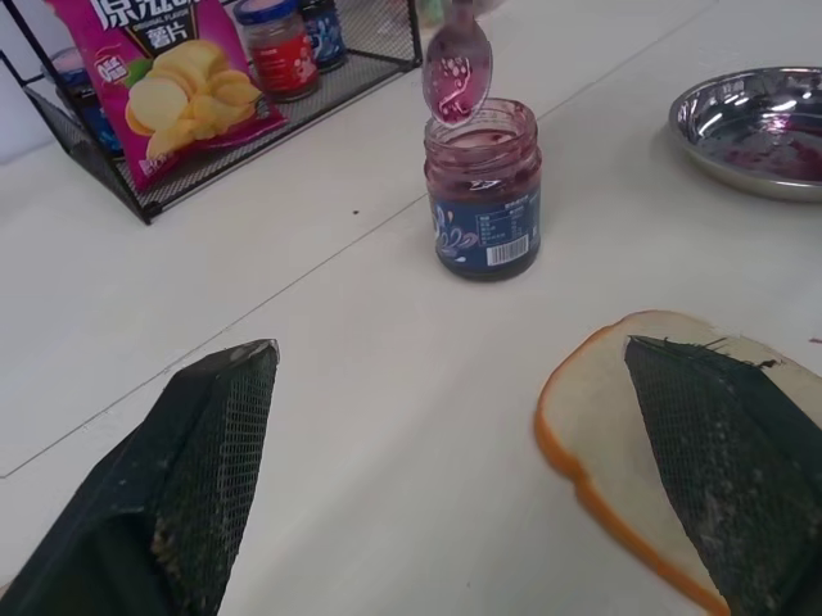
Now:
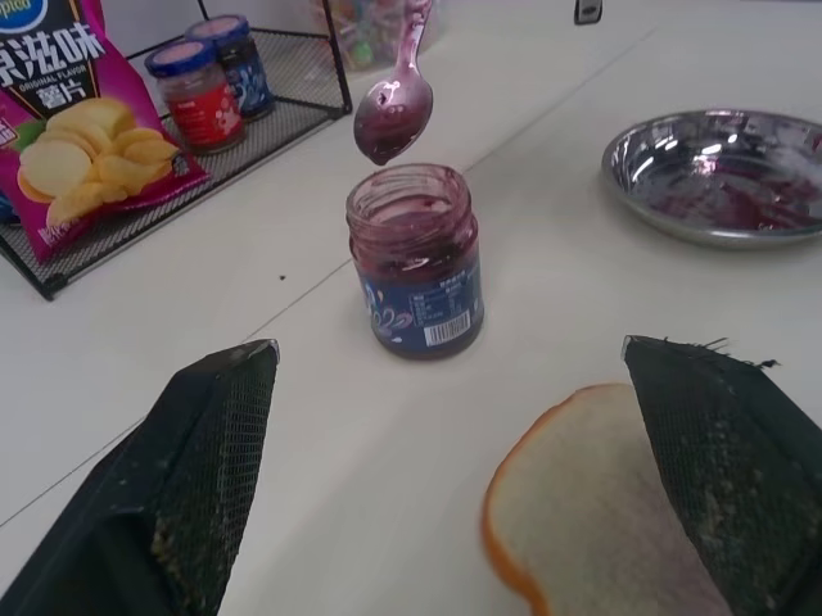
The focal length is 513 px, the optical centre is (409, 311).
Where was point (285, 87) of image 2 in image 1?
[358, 40]
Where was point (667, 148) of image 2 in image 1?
[737, 104]
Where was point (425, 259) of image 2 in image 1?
[493, 182]
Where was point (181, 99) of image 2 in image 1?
[264, 46]
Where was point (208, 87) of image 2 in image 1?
[289, 36]
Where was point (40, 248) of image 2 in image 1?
[139, 178]
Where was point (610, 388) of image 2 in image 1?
[665, 314]
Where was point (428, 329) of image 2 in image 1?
[490, 249]
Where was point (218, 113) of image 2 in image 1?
[297, 62]
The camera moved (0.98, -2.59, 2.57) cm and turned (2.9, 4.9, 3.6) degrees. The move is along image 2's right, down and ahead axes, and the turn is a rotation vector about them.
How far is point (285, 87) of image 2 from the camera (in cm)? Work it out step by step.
Match in image 1: (358, 40)
Lens distortion: small
Corrected for the turn = (358, 40) rotated by (-2.9, -4.9, -3.6) degrees = (299, 74)
Disparity in x = 299 − 285 = 14 px
Pixels from centre = 299 − 409 = -110 px
Depth = (focal length × move right − pixels from centre × move ahead) / disparity = (513 × 0.98 − (-110) × 2.57) / 14 = (502.74 − (-282.7)) / 14 = 785.44 / 14 = 56.1 cm
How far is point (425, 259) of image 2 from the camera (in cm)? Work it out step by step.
Match in image 1: (493, 182)
Lens distortion: small
Corrected for the turn = (493, 182) rotated by (-2.9, -4.9, -3.6) degrees = (441, 207)
Disparity in y = 207 − 259 = -52 px
Pixels from centre = 207 − 311 = -104 px
Depth = (focal length × move down − pixels from centre × move ahead) / disparity = (513 × (-2.59) − (-104) × 2.57) / (-52) = (-1328.67 − (-267.28)) / (-52) = -1061.39 / (-52) = 20.4 cm
